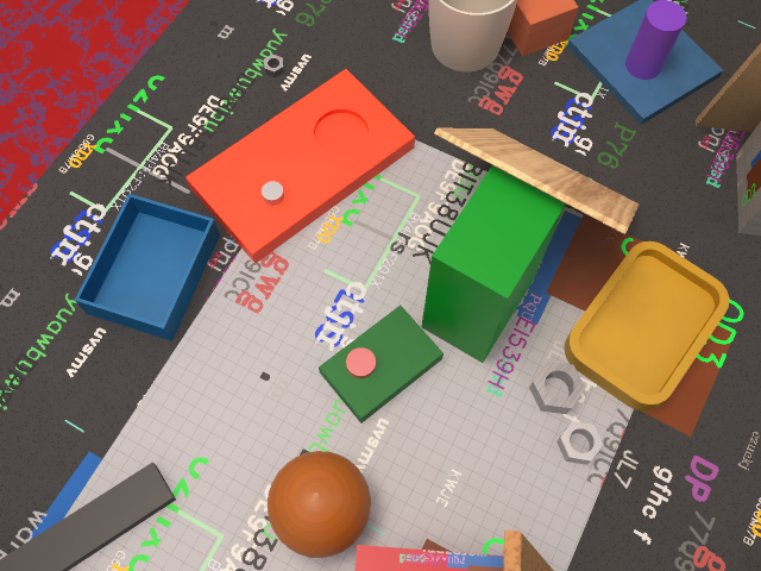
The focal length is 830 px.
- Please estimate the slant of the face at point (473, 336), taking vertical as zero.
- About 0°.
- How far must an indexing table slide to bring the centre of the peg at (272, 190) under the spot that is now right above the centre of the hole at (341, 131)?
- About 78 mm.
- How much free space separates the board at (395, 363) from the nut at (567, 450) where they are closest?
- About 99 mm.
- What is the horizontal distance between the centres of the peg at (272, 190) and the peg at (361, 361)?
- About 152 mm.
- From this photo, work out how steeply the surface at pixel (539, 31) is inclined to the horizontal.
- About 90°.
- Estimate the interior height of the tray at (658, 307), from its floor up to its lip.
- About 11 mm.
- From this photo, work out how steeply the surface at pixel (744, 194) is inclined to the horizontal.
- About 90°.
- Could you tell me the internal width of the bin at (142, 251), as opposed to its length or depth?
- About 65 mm.
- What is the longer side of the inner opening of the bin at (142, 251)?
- About 88 mm.
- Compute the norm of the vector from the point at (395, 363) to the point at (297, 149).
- About 193 mm.
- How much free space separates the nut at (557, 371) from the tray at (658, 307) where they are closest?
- About 5 mm.
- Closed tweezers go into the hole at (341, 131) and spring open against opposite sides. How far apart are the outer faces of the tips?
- About 44 mm.
